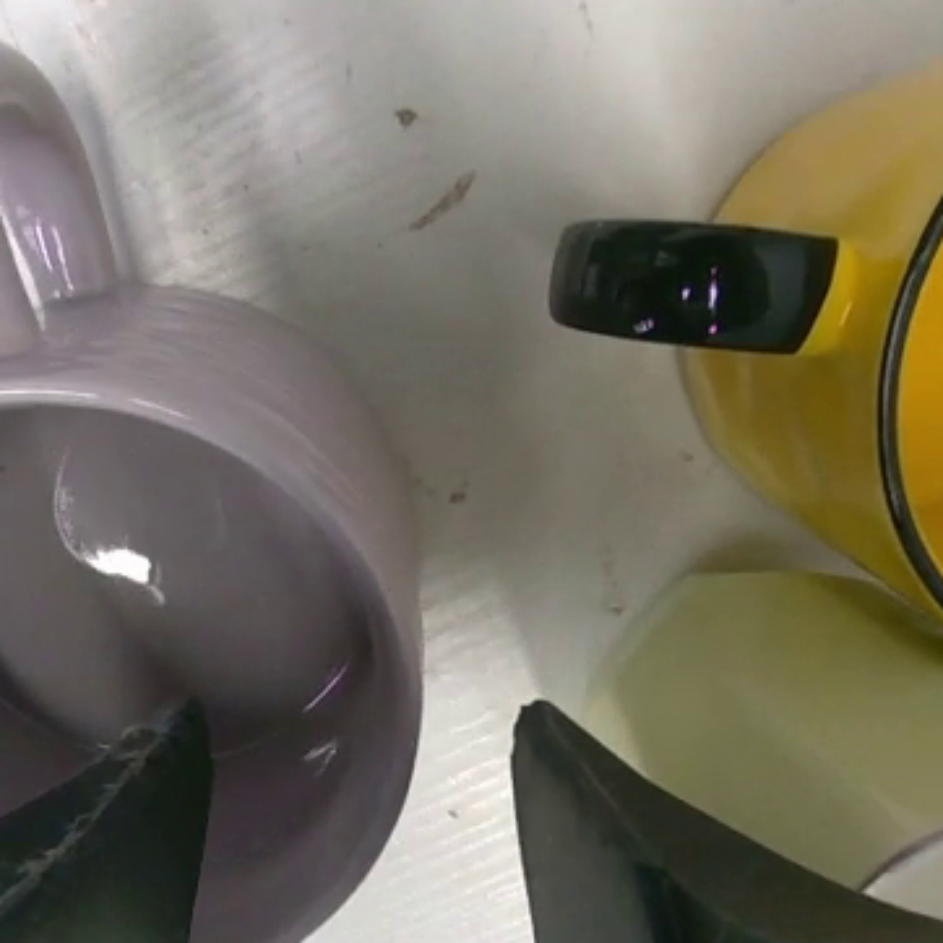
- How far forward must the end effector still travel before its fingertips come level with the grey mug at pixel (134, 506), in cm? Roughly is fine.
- 6 cm
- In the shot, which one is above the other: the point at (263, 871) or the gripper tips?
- the gripper tips
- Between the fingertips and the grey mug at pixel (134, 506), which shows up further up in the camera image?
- the grey mug at pixel (134, 506)
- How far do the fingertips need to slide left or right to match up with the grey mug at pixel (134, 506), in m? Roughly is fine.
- left: 0.05 m
